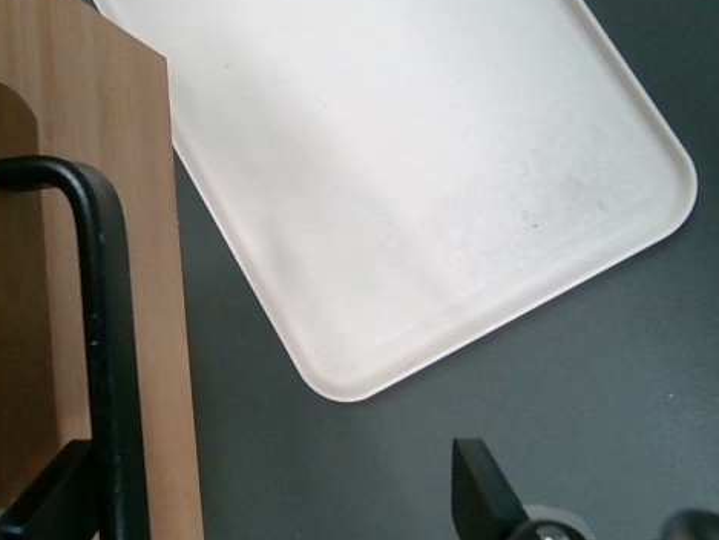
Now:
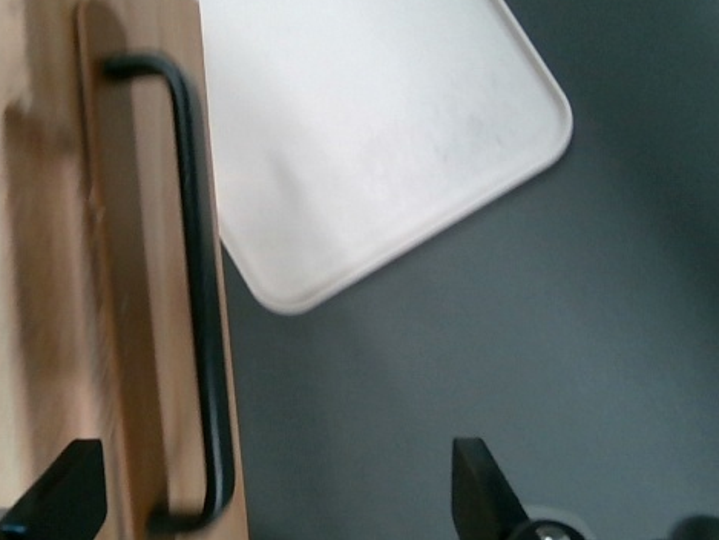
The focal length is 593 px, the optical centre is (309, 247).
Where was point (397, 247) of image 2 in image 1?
[477, 329]
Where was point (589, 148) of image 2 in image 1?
[716, 216]
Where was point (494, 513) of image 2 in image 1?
on the gripper
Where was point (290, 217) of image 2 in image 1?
[348, 289]
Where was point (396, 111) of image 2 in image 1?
[476, 168]
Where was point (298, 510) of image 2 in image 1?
out of view
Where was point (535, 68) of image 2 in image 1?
[648, 120]
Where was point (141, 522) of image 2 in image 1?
out of view
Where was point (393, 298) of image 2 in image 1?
[470, 388]
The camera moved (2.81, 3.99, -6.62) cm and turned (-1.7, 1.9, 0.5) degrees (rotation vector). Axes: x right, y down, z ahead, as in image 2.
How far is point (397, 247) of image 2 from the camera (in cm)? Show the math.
Same point in image 1: (477, 329)
Lens distortion: small
Corrected for the turn = (477, 329) rotated by (1.7, -1.9, -0.5) degrees = (456, 309)
Shift in y = 309 - 247 = 62 px
Pixels from centre = 309 - 247 = 62 px
Depth = (focal length * move down - pixels from centre * move ahead) / shift = (593 * 3.99 - 62 * (-6.62)) / 62 = (2366.07 - (-410.44)) / 62 = 2776.51 / 62 = 44.8 cm
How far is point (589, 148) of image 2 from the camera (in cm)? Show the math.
Same point in image 1: (716, 216)
Lens distortion: small
Corrected for the turn = (716, 216) rotated by (1.7, -1.9, -0.5) degrees = (688, 196)
Shift in x = 688 - 589 = 99 px
Pixels from centre = 688 - 309 = 379 px
Depth = (focal length * move right - pixels from centre * move ahead) / shift = (593 * 2.81 - 379 * (-6.62)) / 99 = (1666.33 - (-2508.98)) / 99 = 4175.31 / 99 = 42.2 cm
